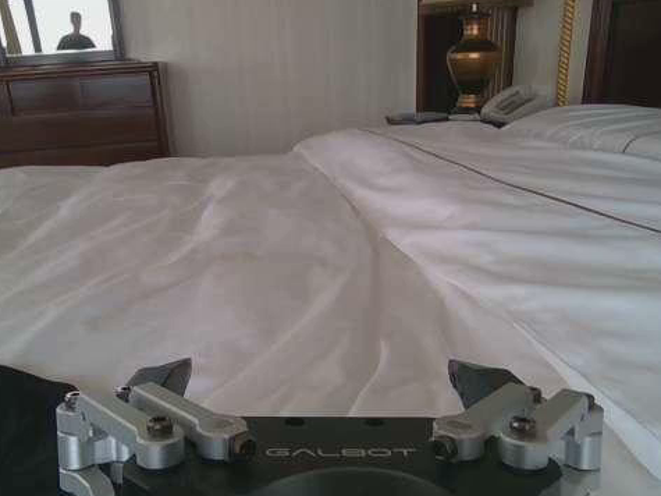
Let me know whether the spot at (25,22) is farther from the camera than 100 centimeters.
Yes

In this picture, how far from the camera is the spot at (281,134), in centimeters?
347.8 centimeters

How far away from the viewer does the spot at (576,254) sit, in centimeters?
53.9 centimeters

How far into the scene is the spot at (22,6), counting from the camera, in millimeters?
2921 millimeters

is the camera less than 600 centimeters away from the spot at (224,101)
Yes

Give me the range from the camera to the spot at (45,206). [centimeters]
99.5 centimeters

